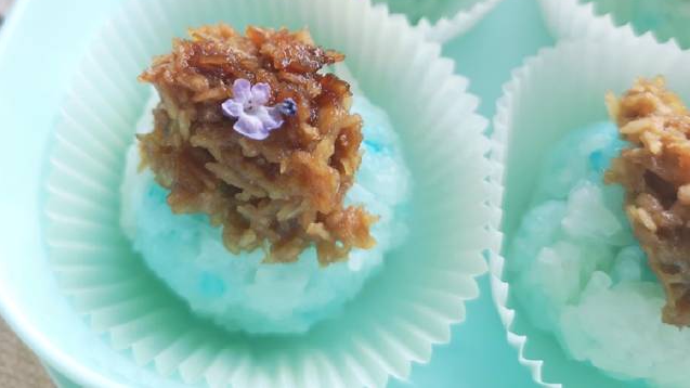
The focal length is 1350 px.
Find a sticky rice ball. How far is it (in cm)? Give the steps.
Location: (255, 264)
Edges: (122, 228), (406, 225)
Apparent span = sqrt((406 - 122)^2 + (228 - 225)^2) = 284 px
Actual span ≈ 4.2 cm
Depth = focal length * actual span / apparent span = 1350 * 4.2 / 284 = 20.0 cm
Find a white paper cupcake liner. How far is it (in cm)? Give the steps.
Location: (382, 78)
Edges: (64, 107), (483, 263)
Apparent span = sqrt((483 - 64)^2 + (263 - 107)^2) = 447 px
Actual span ≈ 6.9 cm
Depth = focal length * actual span / apparent span = 1350 * 6.9 / 447 = 20.8 cm
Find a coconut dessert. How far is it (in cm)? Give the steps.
Location: (261, 179)
Edges: (207, 27), (313, 322)
Apparent span = sqrt((313 - 207)^2 + (322 - 27)^2) = 313 px
Actual span ≈ 4.4 cm
Depth = focal length * actual span / apparent span = 1350 * 4.4 / 313 = 19.0 cm
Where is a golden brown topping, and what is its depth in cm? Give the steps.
Location: (267, 168)
Edges: (182, 40), (345, 257)
Apparent span = sqrt((345 - 182)^2 + (257 - 40)^2) = 271 px
Actual span ≈ 3.8 cm
Depth = focal length * actual span / apparent span = 1350 * 3.8 / 271 = 18.9 cm
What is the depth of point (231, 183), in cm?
18.8
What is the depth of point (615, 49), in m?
0.21
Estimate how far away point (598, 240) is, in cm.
19.5
